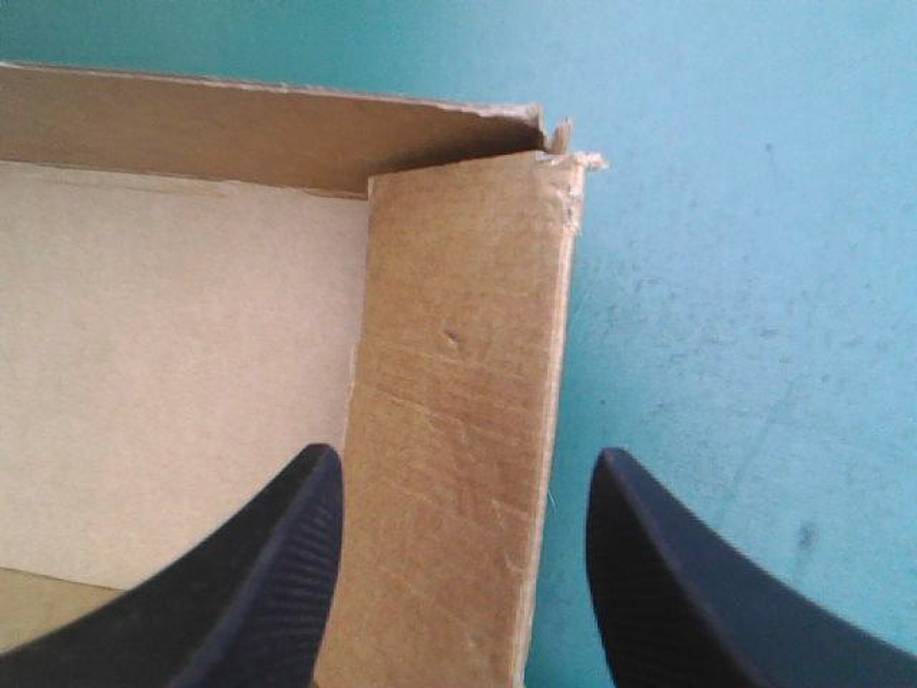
[INFO] the teal-green cover near [745, 258] range from camera: 273 mm
[INFO] left or right the teal-green cover near [745, 258]: right
